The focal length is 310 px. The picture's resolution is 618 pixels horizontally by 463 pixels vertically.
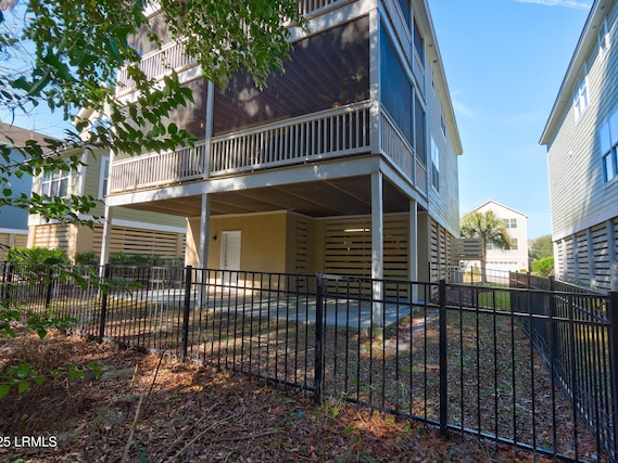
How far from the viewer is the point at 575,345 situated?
2738 mm

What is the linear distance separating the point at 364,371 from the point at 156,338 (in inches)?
156

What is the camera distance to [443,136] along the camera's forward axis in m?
15.2

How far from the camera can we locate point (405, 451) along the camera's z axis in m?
2.61

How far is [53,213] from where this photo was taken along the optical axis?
7.67ft

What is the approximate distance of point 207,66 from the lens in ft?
19.0

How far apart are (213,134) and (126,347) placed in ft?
19.0

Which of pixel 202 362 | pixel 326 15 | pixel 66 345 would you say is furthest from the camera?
pixel 326 15

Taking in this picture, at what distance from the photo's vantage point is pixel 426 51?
1124 centimetres

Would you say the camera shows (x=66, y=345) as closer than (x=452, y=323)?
Yes

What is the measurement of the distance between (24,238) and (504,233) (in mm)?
40150

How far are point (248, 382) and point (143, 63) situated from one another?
34.8 ft

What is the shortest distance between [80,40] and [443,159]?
1527 centimetres

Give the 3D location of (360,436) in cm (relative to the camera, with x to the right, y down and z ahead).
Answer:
(47, 189, 284)

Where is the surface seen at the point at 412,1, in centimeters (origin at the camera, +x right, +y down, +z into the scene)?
(301, -670, 893)

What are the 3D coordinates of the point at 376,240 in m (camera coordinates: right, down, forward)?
(1.30, 0.16, 5.89)

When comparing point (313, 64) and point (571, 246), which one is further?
point (571, 246)

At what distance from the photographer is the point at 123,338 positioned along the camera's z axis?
221 inches

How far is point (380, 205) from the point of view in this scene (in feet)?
19.6

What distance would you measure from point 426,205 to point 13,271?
10.4 metres

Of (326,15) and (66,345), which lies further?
(326,15)

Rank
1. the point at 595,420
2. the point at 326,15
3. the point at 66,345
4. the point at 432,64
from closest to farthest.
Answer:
the point at 595,420 < the point at 66,345 < the point at 326,15 < the point at 432,64

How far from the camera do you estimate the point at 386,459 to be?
2531 mm
